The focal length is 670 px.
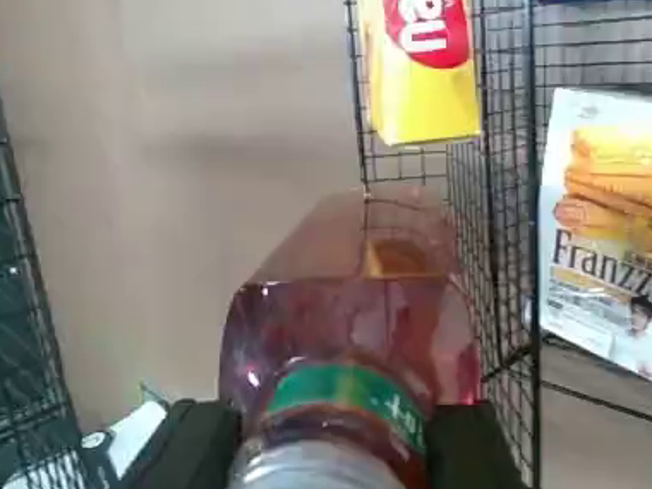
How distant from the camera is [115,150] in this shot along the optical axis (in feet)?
3.29

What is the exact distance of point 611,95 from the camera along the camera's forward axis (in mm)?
354

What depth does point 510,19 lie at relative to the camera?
1.410 ft

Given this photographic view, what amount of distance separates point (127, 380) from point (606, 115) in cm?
105.6

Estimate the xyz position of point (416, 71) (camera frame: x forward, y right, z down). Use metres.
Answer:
(0.234, 0.032, -0.062)

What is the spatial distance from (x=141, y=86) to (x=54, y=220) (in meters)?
0.54

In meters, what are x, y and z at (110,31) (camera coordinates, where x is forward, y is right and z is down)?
(0.915, -0.292, -0.291)

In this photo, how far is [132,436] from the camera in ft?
3.53

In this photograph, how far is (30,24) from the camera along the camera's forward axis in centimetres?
114.2

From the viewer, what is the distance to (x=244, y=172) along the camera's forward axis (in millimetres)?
750

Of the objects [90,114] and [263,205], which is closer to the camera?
[263,205]

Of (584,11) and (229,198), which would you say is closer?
(584,11)

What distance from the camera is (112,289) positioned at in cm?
116.7

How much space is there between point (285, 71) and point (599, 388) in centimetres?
40.4

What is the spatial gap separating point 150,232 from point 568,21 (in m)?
0.72

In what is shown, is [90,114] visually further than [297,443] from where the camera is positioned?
Yes

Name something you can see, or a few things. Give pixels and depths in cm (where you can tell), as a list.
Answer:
- Oriental Leaf beverage [345,368]
- Franzzi box [628,232]: 36.1 cm

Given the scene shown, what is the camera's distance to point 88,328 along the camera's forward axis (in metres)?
1.32
